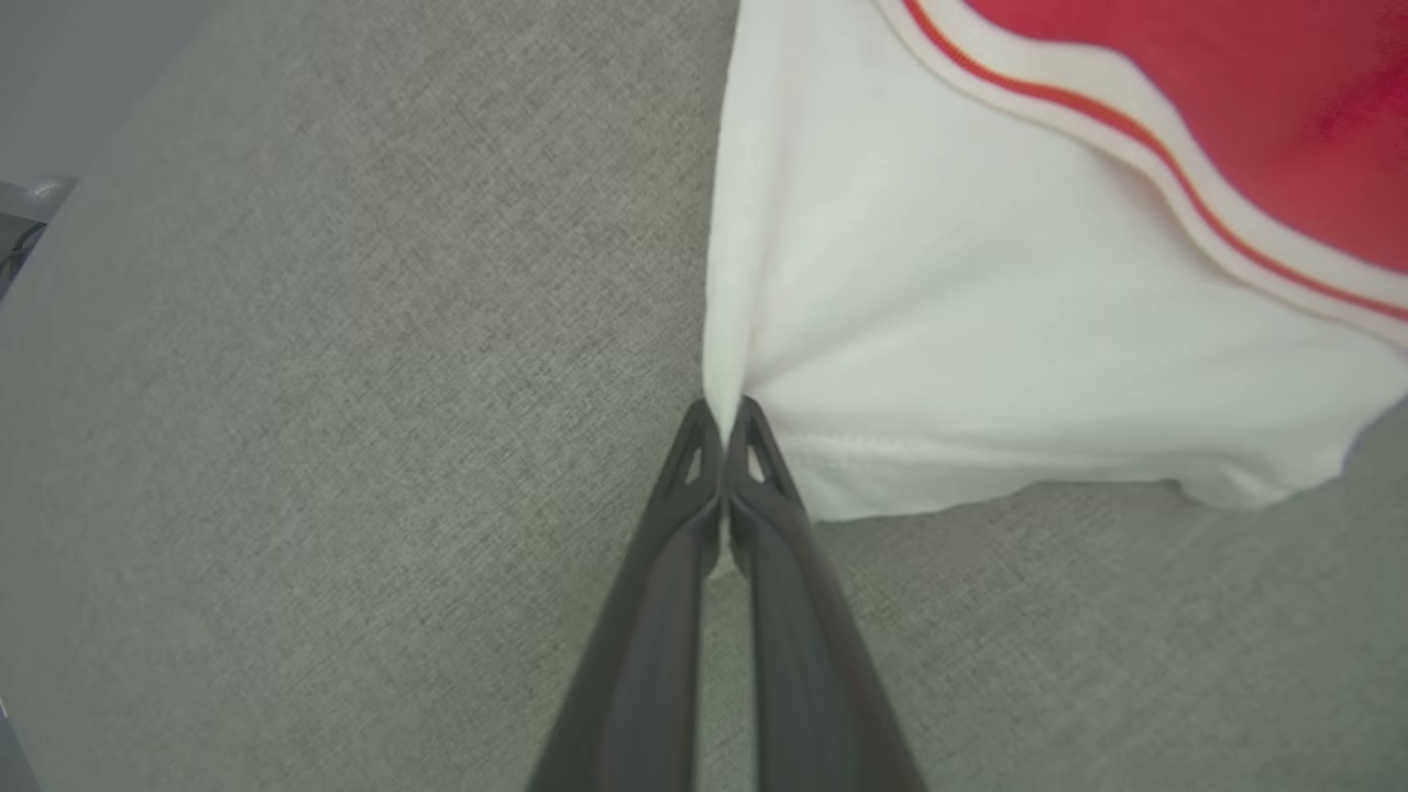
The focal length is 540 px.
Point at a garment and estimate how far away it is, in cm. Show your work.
Pixel: (985, 333)
Endpoints: (872, 514), (1101, 154)
Size in pixels = √((1101 − 872)² + (514 − 154)²) = 427 px
Actual size ≈ 9.3 cm
Depth = focal length × actual size / size in pixels = 540 × 9.3 / 427 = 11.8 cm
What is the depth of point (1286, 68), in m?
0.102
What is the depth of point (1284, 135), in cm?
10.2
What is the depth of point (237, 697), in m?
0.159
